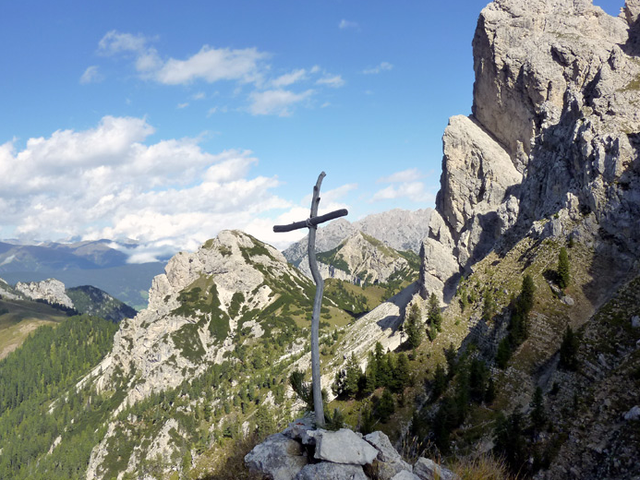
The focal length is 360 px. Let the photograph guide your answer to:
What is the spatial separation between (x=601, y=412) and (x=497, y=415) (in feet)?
40.4

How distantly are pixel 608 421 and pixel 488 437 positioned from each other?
12.6m

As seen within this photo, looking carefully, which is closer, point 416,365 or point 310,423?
point 310,423

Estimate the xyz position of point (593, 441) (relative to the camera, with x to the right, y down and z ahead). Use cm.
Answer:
(2391, 1761, 3125)

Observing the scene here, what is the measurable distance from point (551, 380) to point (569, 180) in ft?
143

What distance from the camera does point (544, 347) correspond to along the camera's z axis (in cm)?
4875

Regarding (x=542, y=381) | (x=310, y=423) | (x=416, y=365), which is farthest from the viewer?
(x=416, y=365)

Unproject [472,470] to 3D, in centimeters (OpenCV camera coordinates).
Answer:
(490, 738, 1153)

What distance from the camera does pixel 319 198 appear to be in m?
14.6

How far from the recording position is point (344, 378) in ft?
260

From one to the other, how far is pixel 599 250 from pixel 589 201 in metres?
9.11

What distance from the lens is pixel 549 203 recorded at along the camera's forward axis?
235 feet

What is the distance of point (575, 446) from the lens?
31.9m

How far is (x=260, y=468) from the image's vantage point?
12419mm

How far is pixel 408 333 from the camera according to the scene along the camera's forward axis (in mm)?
74954

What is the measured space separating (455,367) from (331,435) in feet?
161

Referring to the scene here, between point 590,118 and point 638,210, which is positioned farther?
point 590,118

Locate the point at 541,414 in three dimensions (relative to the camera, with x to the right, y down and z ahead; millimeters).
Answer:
(22564, 17673, 36393)

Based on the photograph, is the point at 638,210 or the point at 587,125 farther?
the point at 587,125

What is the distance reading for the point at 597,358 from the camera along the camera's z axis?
132ft

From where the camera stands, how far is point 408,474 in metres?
11.6

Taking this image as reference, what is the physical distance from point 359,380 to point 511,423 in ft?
108

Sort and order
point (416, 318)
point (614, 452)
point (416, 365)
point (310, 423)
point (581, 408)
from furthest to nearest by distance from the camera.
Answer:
point (416, 318) > point (416, 365) > point (581, 408) > point (614, 452) > point (310, 423)
